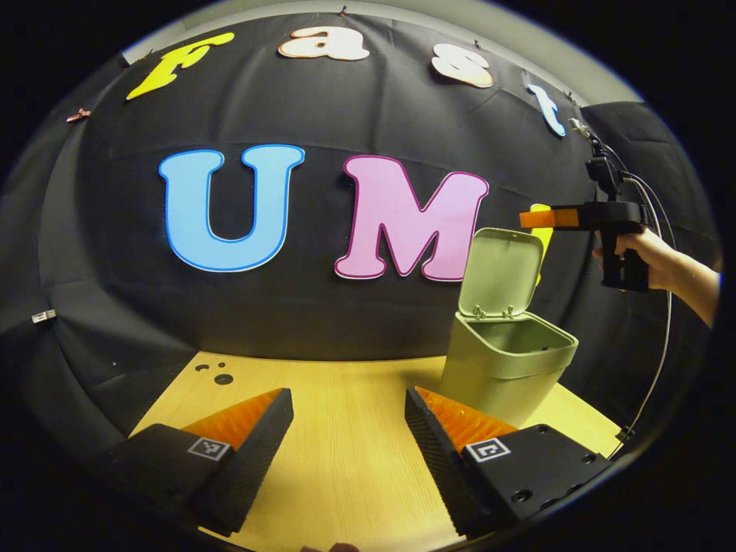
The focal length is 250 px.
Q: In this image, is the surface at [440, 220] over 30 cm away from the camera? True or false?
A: true
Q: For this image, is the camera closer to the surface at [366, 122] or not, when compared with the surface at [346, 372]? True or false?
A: true
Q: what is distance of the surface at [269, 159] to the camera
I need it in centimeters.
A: 40 cm
